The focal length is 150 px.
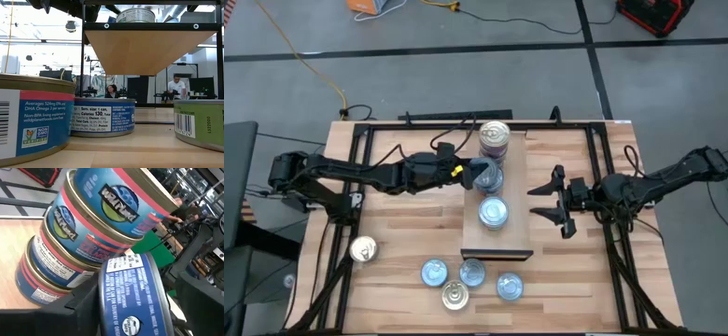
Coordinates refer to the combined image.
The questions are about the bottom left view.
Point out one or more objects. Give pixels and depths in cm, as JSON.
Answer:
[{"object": "labelled side wall", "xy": [129, 275], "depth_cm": 8.2}, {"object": "blue tin", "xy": [131, 294], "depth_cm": 7.5}]

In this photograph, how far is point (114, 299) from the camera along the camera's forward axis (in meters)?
0.076

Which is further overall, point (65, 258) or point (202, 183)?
point (202, 183)

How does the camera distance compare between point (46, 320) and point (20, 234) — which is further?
point (20, 234)

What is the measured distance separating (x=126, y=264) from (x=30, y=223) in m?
0.203

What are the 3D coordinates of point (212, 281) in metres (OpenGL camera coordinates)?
(0.189, -0.057, -0.267)

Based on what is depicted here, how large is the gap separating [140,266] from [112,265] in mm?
17

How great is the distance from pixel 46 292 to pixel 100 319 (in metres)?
0.097

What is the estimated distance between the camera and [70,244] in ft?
0.405

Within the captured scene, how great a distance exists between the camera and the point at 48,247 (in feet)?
0.435

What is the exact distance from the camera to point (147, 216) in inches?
4.17

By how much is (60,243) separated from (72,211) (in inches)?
1.16

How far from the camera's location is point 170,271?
555 mm

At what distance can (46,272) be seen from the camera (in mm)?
144

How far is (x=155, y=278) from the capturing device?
7.9 centimetres

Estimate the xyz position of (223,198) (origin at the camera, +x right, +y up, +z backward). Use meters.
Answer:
(1.687, 0.809, -2.126)

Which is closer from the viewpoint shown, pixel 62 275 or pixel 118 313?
pixel 118 313

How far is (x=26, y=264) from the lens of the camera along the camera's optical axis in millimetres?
151
